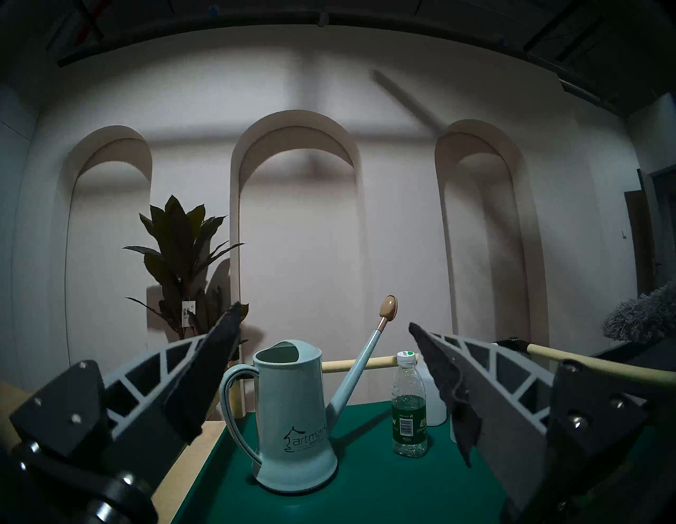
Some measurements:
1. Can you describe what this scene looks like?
A gripper's two open jaws frame a green tabletop holding a pale watering can and a clear plastic bottle with a green label. Behind the table is a light wall with three arched recesses, and a dark-leaved plant stands on the left. A fluffy grey object is visible at the far right.
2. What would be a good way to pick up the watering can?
Grip its curved handle and keep it upright.
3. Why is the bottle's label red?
It isn't red; the label is green.
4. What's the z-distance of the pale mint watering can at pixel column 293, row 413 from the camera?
35.5 cm.
